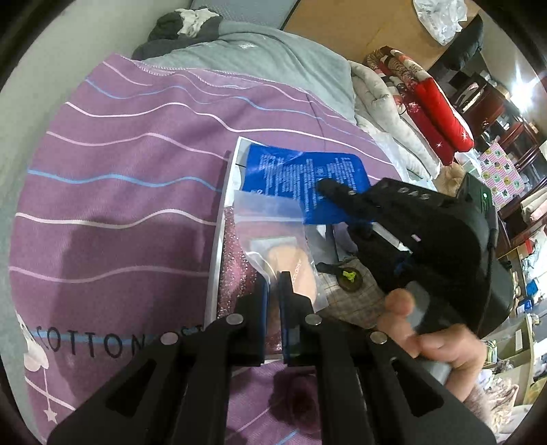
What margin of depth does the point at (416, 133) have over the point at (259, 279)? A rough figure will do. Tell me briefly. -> My estimate is 50cm.
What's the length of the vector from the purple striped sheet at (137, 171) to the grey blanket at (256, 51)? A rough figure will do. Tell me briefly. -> My estimate is 50cm.
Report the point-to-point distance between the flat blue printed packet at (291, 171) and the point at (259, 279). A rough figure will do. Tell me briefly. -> About 12cm, straight-line.
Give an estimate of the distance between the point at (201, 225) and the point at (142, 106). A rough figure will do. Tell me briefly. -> Close to 15cm.
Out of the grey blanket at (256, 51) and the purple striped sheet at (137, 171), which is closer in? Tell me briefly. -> the purple striped sheet
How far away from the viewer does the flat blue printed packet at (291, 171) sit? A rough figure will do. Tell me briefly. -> Around 20cm.
